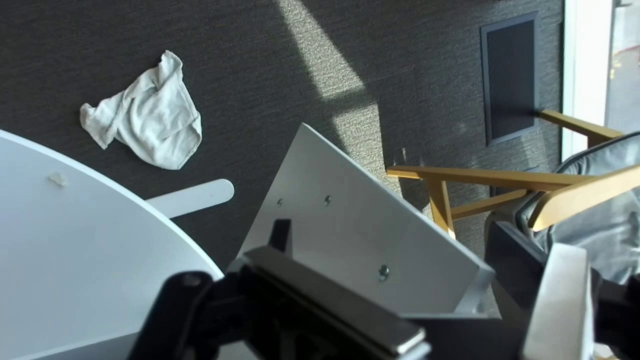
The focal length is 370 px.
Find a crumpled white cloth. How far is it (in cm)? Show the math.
Location: (155, 120)
Edges: (127, 87), (179, 168)
Size in pixels = √((179 − 127)² + (168 − 87)²) = 96 px
Physical size ≈ 29.1 cm
Depth = focal length × physical size ÷ size in pixels = 370 × 29.1 ÷ 96 = 112.2 cm
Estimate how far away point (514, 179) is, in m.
0.999
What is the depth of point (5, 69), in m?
1.052
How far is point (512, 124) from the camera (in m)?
1.626
